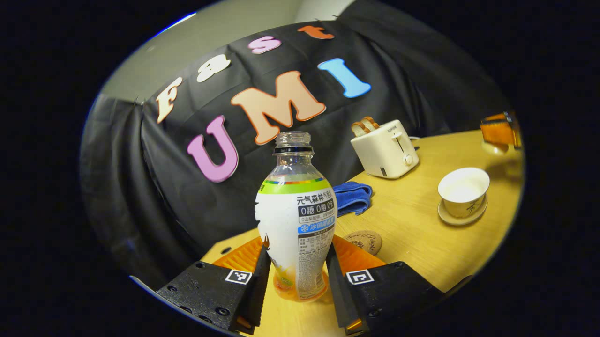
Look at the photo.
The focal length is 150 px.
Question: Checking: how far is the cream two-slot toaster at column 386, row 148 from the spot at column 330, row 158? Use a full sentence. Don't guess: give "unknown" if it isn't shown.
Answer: The segment joining the cream two-slot toaster at column 386, row 148 and the spot at column 330, row 158 has a length of 0.353m.

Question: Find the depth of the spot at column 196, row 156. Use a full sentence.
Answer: The estimated depth of the spot at column 196, row 156 from the camera is 0.621m.

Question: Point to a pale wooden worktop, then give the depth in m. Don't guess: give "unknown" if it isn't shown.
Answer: column 422, row 234, 0.148m

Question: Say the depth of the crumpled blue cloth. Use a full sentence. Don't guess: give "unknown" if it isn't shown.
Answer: The picture puts the crumpled blue cloth at a depth of 0.344m.

